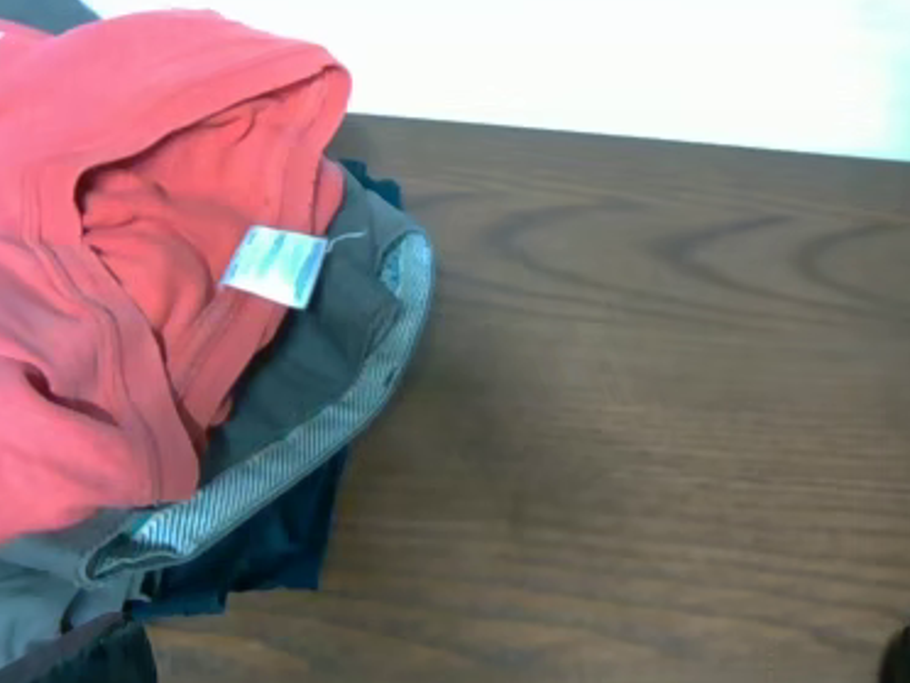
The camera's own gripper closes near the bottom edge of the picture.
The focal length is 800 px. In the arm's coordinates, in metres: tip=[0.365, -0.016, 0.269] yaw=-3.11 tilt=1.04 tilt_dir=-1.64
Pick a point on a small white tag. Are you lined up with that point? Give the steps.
Small white tag: at (275, 263)
Spot straight below the gripper: below the picture
Offset right in the picture: about -0.075 m
Offset up in the picture: about 0.187 m
Picture right, in the arm's axes = (cos(yaw), sin(yaw)) = (cos(-3.11), sin(-3.11)) = (-1.000, -0.032)
Picture up, in the arm's axes = (-sin(yaw), cos(yaw)) = (0.032, -1.000)
Move = offset right * picture right + offset up * picture up = -0.075 * (-1.000, -0.032) + 0.187 * (0.032, -1.000) = (0.081, -0.185) m
New position = tip + move = (0.365, -0.016) + (0.081, -0.185) = (0.446, -0.201) m
Distance to move = sqrt(0.081^2 + (-0.185)^2) = 0.202 m
Lined up (within 0.02 m)? 0.202 >= 0.02, so no
